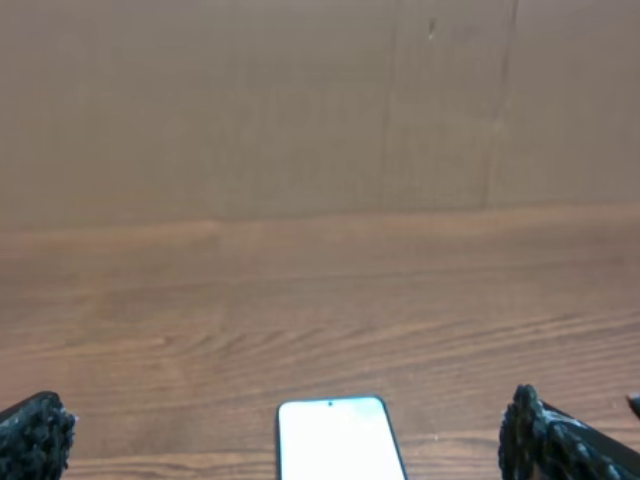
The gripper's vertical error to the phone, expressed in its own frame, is 16.6 centimeters down.
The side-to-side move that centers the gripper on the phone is 3.0 centimeters right.
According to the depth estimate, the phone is 28.4 centimeters from the camera.
